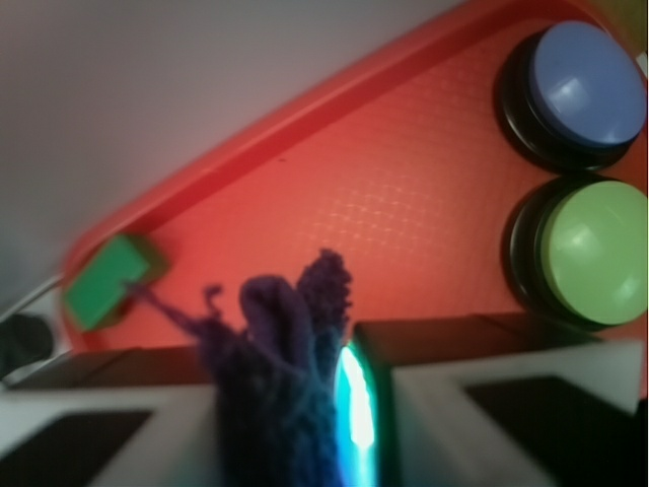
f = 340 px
Input: What's the spatial distance between pixel (216, 151) and pixel (411, 163)? Answer in millimetres. Roughly is fine.
Output: It comes to 119 mm.
Input: What's the spatial distance between pixel (330, 127) and pixel (281, 203)? Answer in millimetres. Roughly is fine.
Output: It comes to 56 mm.
Input: What's the spatial distance between pixel (319, 176) and pixel (498, 68)? Answer in millimetres. Roughly is fine.
Output: It comes to 127 mm.
Input: What depth would a depth sensor at the camera report for pixel (330, 127)? Answer in millimetres. Roughly is fine.
Output: Estimated at 208 mm.
Input: Tell me the distance between the camera and pixel (498, 68). Answer in millimetres. Roughly is fine.
Output: Depth: 194 mm.
